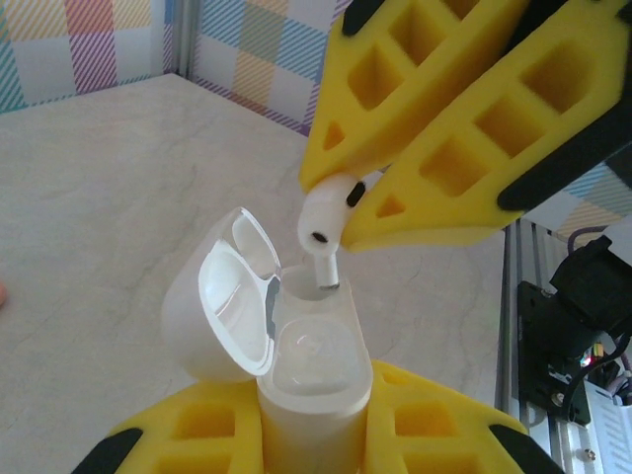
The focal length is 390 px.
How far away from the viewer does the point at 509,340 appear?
17.94 inches

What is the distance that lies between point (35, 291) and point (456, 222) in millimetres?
381

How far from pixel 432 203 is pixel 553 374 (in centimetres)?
44.7

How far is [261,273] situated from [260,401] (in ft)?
0.116

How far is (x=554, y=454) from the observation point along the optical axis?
1.170ft

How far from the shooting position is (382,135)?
0.281 feet

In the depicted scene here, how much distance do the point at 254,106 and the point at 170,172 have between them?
1.209ft

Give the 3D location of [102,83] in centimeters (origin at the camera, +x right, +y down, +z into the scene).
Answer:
(-36.9, -27.4, 68.0)

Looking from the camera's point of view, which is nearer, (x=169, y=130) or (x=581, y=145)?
(x=581, y=145)

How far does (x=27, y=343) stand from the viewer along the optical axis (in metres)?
0.303

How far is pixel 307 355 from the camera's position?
7.4 centimetres

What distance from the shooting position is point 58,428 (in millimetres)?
266

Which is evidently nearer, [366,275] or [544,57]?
[544,57]

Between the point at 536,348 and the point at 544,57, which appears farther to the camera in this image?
the point at 536,348

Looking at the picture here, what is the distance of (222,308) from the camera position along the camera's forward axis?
0.069 meters

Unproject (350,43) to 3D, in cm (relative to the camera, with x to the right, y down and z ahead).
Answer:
(0.9, -4.2, 8.3)

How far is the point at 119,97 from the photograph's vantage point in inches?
25.62

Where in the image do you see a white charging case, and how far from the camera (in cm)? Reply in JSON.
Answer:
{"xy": [311, 366], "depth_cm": 7.1}

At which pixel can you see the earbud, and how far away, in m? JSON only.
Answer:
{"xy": [325, 220], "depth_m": 0.086}
